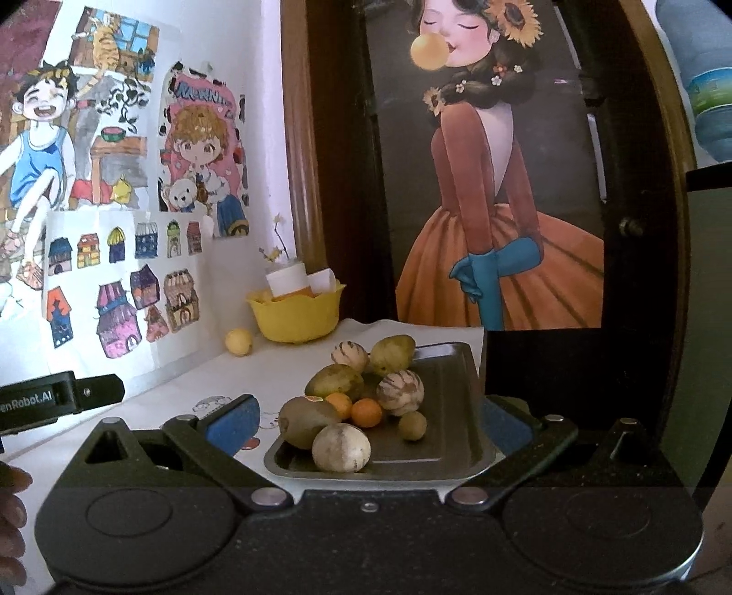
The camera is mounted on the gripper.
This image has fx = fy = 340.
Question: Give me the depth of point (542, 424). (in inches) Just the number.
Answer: 3.3

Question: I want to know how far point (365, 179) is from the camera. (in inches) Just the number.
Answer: 36.7

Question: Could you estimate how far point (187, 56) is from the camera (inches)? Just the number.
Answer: 18.7

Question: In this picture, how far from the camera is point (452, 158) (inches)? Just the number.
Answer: 32.8

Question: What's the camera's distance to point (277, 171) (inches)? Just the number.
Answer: 30.5

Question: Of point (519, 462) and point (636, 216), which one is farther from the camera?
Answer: point (636, 216)

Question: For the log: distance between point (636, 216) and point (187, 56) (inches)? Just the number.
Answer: 44.9

